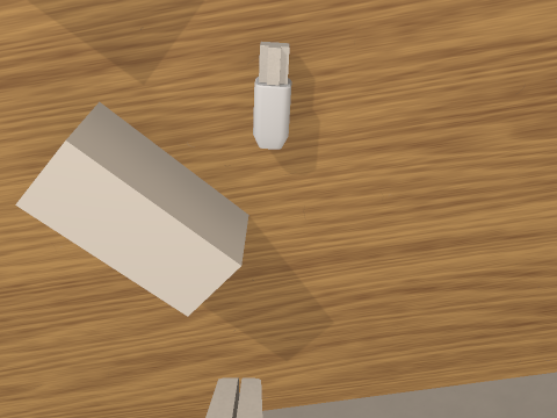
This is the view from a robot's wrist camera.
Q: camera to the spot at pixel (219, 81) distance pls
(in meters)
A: Around 0.246m
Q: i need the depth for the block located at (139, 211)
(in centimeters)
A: Around 23.0cm
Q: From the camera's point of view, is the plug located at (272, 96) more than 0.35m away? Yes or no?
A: No
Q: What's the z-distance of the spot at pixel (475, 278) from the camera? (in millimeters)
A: Around 293mm
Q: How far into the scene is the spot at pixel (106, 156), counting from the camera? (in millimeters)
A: Around 228mm
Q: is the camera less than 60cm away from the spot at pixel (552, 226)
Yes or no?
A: Yes
